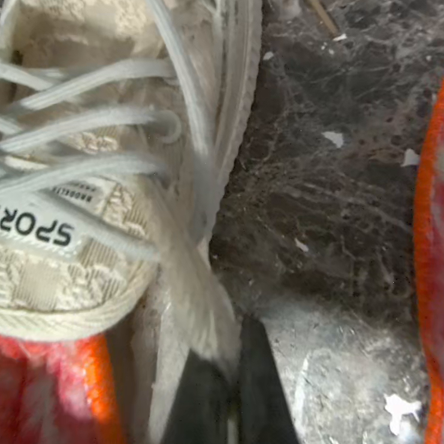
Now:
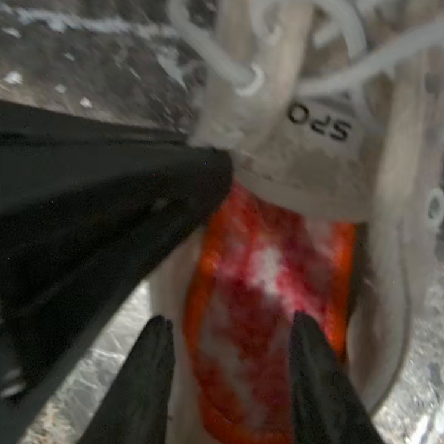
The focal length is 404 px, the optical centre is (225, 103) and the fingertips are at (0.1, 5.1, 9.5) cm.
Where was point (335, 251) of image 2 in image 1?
[87, 368]
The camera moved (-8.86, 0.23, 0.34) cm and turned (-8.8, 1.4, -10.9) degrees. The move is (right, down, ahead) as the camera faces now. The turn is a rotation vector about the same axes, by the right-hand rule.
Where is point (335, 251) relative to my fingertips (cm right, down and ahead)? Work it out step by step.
Match in image 1: (87, 368)
Lens distortion: small
With the camera's turn undone = (87, 368) rotated by (8.8, -1.4, 10.9) degrees = (48, 261)
Shift in x = 48 - 335 = -287 px
Pixels from centre = 48 - 225 = -177 px
Depth = (focal length * move right - pixels from centre * move ahead) / shift = (404 * (-8.86) - (-177) * 0.34) / (-287) = (-3579.44 - (-60.18)) / (-287) = -3519.26 / (-287) = 12.3 cm
Right of the camera ≈ 3.4 cm
Down from the camera ≈ 4.2 cm
From the fingertips = (right, down, depth) - fingertips = (3.4, 4.2, 12.3) - (0.1, 5.1, 9.5) = (3.3, -0.9, 2.8) cm
Between the fingers? no
